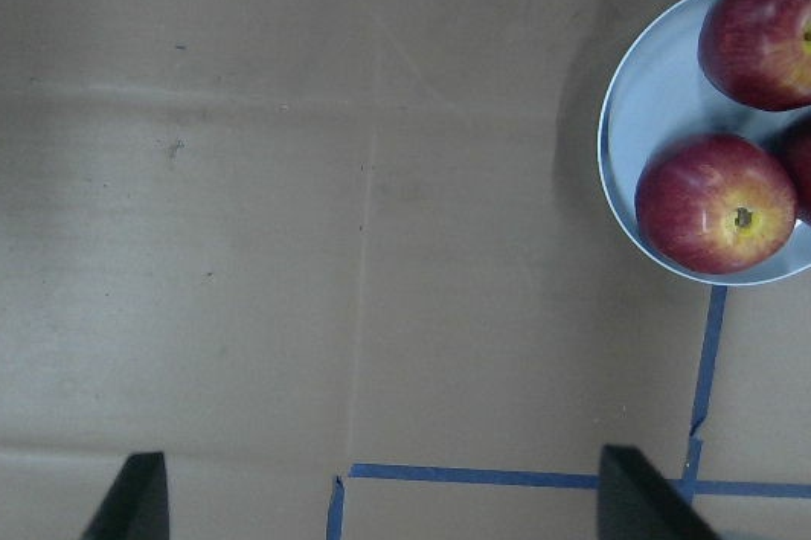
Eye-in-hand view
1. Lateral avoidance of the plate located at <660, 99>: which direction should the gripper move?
left
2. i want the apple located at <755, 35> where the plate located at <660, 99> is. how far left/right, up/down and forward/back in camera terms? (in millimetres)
19 mm to the left, 23 mm down and 65 mm forward
